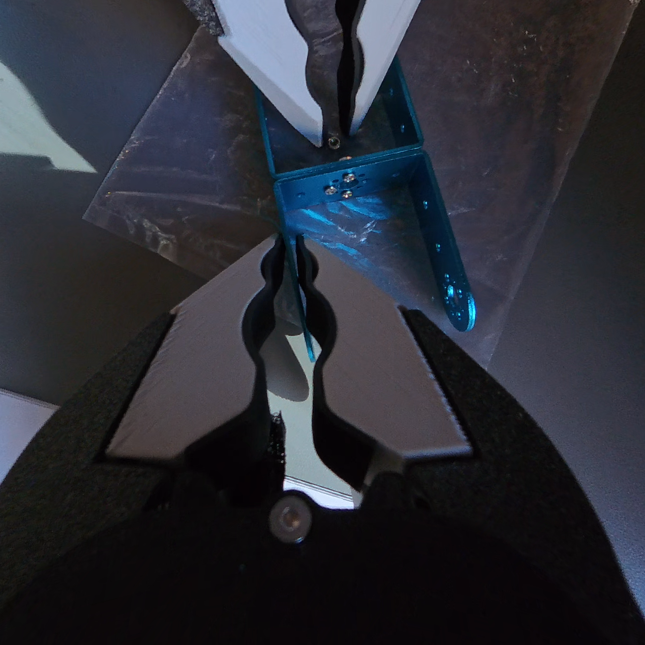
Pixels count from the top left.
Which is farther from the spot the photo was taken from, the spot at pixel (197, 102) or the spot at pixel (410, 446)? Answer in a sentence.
The spot at pixel (197, 102) is further away.

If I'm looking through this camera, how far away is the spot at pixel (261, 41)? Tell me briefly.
9.8cm.

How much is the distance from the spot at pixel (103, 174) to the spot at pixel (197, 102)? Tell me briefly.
Around 5.4cm.

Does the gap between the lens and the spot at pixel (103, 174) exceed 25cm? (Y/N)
N

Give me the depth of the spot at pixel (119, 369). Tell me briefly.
Around 7.8cm.

